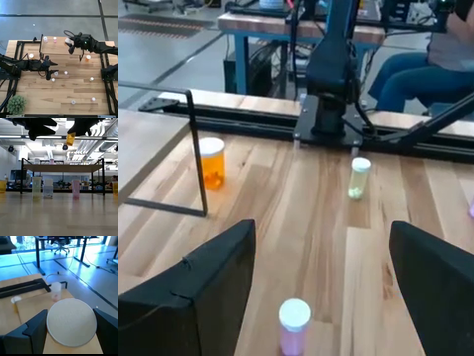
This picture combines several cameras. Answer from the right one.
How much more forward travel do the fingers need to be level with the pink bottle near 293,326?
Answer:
10.7 centimeters
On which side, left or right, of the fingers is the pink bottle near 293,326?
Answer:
left
